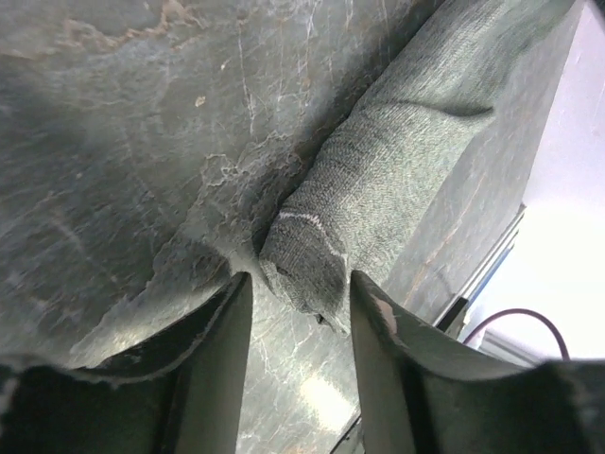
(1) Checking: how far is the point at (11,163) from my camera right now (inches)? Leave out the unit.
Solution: 3.3
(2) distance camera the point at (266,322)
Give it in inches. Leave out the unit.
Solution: 7.1
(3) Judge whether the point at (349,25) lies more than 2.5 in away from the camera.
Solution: Yep.
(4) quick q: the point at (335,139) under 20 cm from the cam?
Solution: Yep.
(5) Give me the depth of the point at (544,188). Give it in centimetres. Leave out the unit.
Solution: 55.8
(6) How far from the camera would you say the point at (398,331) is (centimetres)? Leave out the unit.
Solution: 8.9
